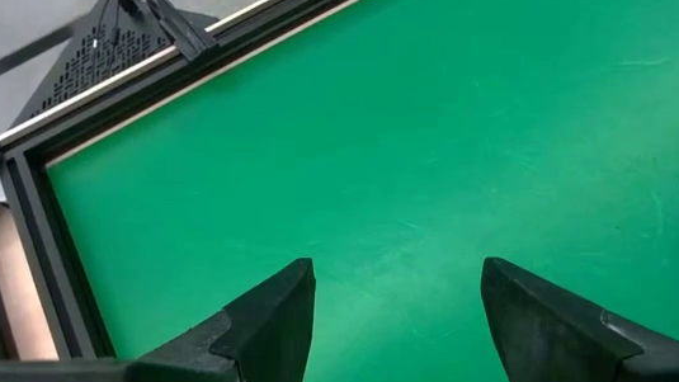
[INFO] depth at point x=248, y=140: 31.8 centimetres
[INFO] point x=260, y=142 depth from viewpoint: 31.6 centimetres
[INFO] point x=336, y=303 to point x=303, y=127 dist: 13.5 centimetres
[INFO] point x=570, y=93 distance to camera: 29.6 centimetres
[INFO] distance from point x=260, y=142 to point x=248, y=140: 1.1 centimetres
